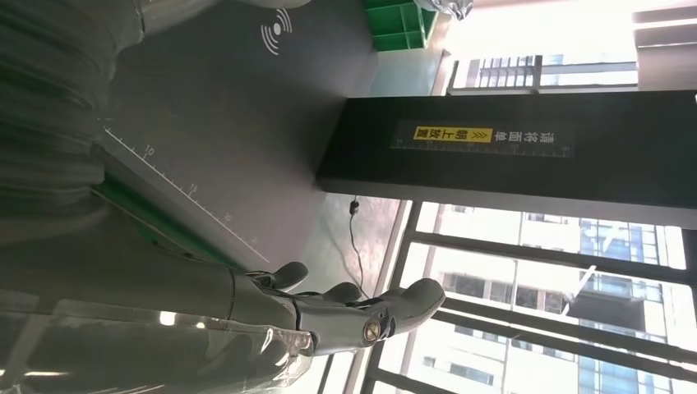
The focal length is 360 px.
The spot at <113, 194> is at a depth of 23.8 cm.
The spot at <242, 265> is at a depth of 36.0 cm.
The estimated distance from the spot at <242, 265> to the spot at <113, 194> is 15.0 cm.
